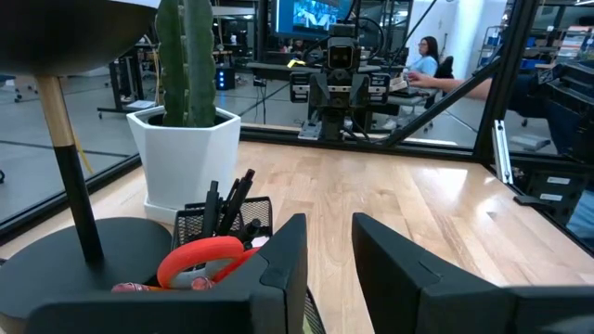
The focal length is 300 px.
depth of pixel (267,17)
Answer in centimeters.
133.0 cm
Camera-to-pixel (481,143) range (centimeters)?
69.6 cm
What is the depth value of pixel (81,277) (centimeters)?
27.1 cm
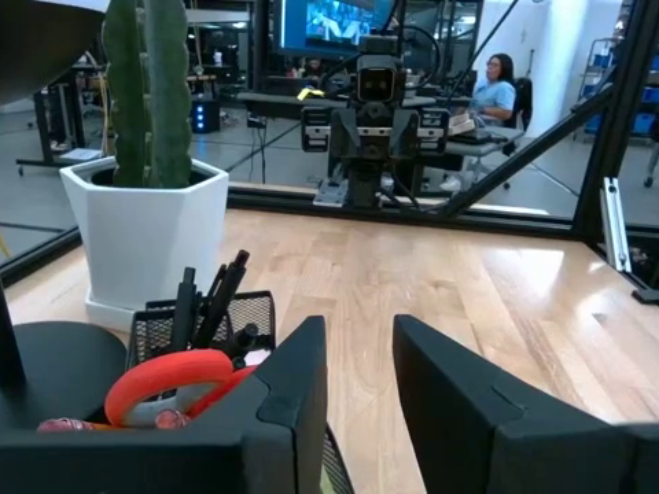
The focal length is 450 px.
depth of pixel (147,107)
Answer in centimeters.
35.9 cm
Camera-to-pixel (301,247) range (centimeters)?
62.1 cm
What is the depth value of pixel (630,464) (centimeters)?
3.6 cm
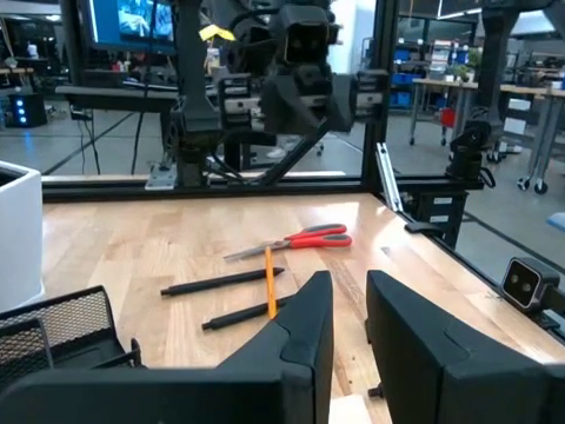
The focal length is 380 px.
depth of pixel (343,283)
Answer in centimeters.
45.3 cm
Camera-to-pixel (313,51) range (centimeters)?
39.4 cm
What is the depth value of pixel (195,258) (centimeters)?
50.6 cm
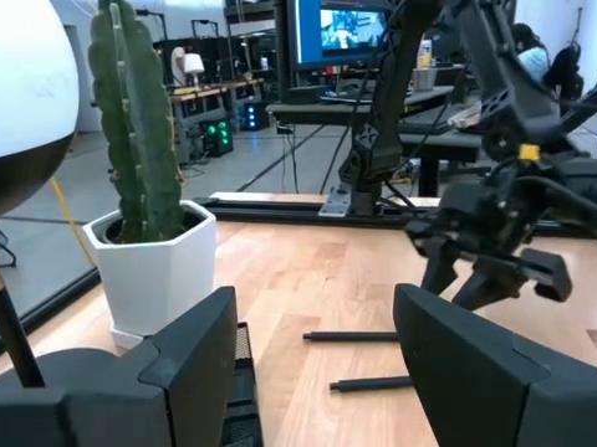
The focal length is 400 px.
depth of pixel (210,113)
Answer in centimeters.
507.5 cm
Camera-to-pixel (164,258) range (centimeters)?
38.7 cm
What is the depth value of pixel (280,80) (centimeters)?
141.4 cm
